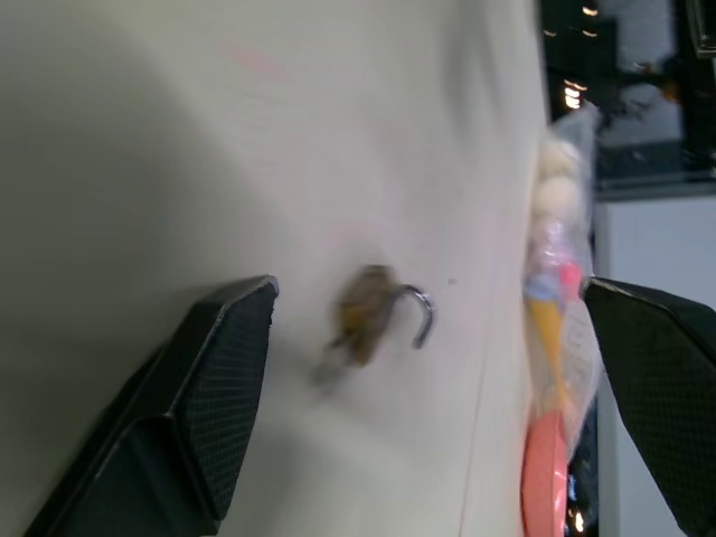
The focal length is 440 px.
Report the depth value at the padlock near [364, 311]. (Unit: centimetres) 13.8 cm.
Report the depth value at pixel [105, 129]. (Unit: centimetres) 7.1 cm.
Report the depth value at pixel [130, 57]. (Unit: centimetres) 7.5 cm.
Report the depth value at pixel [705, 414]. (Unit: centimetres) 6.3 cm.
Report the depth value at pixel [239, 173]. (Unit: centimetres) 9.7 cm.
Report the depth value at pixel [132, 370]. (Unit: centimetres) 7.3 cm.
